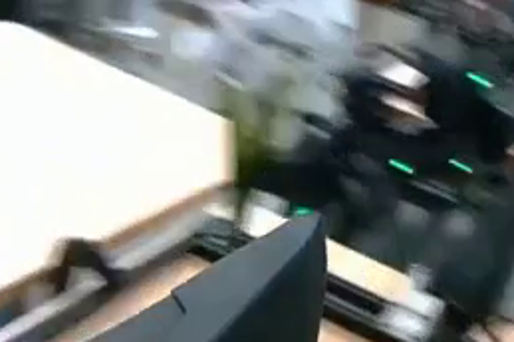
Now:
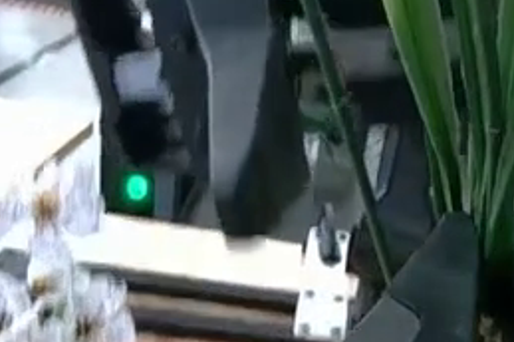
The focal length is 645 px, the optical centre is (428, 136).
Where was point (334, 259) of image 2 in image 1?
[433, 290]
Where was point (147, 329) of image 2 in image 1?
hidden
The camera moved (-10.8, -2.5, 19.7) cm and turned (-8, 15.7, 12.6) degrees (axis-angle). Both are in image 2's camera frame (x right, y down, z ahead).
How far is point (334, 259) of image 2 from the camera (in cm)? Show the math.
In image 1: (433, 290)
Lens distortion: small
Without the rotation = (433, 290) rotated by (8, -15.7, -12.6) degrees = (280, 215)
Parallax in x = 280 − 334 = -54 px
Pixels from centre = 280 − 428 = -148 px
Depth = (focal length × move right − pixels from centre × move ahead) / parallax = (645 × (-10.8) − (-148) × 19.7) / (-54) = (-6966 − (-2915.6)) / (-54) = -4050.4 / (-54) = 75.0 cm
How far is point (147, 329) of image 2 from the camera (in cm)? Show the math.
In image 1: hidden, so can't triangulate
Estimated depth ≈ 60.6 cm
